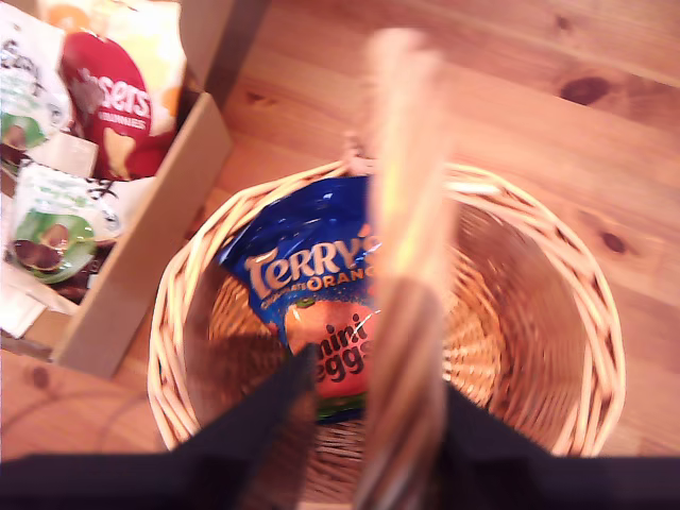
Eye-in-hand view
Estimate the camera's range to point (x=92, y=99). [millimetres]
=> 324 mm
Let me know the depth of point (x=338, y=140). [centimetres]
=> 39.2 cm
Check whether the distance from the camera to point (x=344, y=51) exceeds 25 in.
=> no
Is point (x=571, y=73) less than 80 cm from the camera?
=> yes
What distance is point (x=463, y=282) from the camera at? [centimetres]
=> 31.9 cm
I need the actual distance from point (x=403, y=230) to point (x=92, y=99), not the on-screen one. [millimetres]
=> 320 mm
